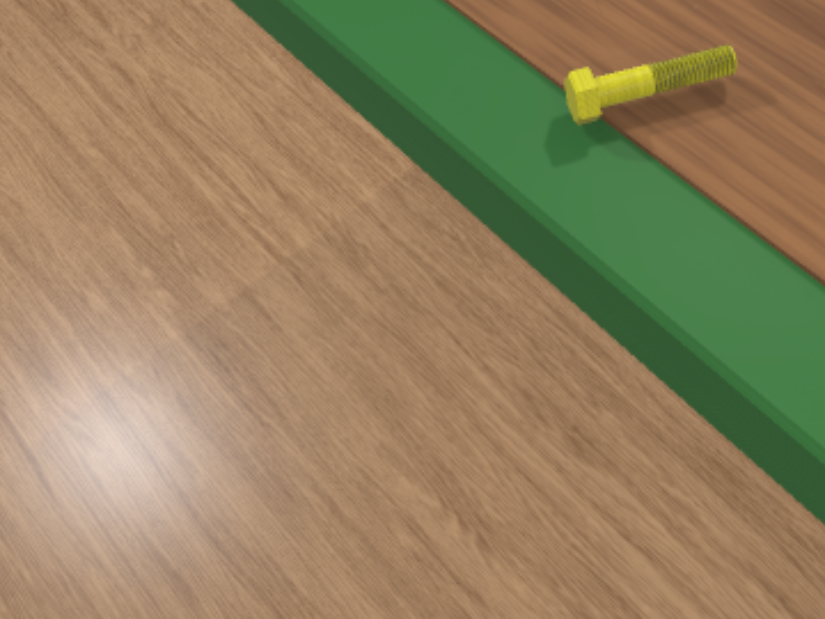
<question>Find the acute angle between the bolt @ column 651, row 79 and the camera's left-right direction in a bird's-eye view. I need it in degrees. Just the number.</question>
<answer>13</answer>
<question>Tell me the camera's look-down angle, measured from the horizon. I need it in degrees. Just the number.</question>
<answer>59</answer>
